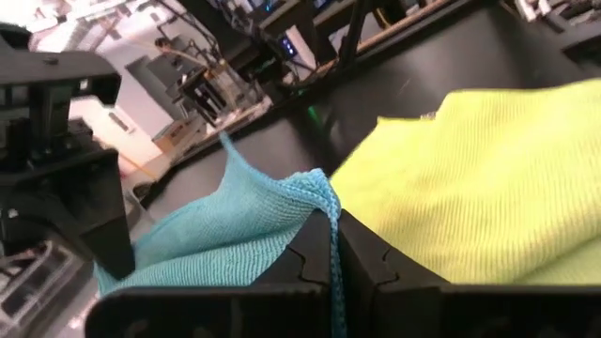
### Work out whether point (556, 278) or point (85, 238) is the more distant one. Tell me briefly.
Point (85, 238), by depth.

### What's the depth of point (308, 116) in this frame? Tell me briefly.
That's 482 millimetres.

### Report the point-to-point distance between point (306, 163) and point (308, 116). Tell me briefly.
141 millimetres or so.

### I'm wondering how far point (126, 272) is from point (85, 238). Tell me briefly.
That's roughly 32 millimetres.

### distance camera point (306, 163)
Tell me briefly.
Close to 364 millimetres.

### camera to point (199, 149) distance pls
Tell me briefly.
Its depth is about 727 millimetres.

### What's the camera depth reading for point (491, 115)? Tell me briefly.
210 millimetres or so.

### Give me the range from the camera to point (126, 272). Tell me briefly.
Approximately 190 millimetres.

